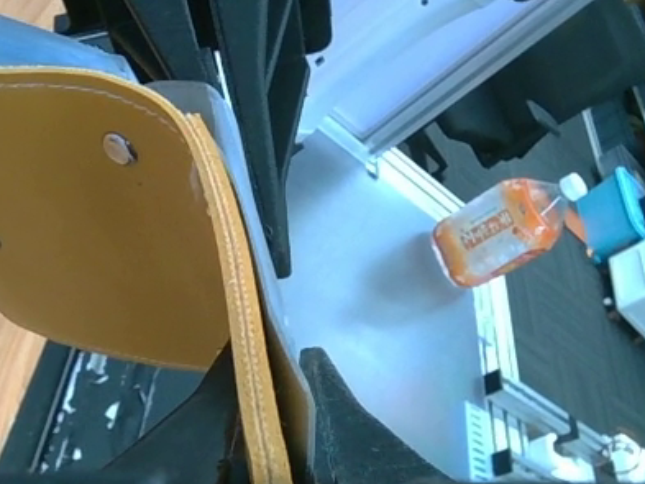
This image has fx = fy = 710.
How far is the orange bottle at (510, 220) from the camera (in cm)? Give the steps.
Real size ≈ 10.2 cm
Edges: (494, 188), (530, 259)
Apparent size = √((530 - 494)² + (259 - 188)²) = 80 px
Depth = focal length × real size / apparent size = 710 × 10.2 / 80 = 90.5 cm
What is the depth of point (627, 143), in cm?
491.3
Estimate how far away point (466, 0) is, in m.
0.476
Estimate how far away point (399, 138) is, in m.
0.956
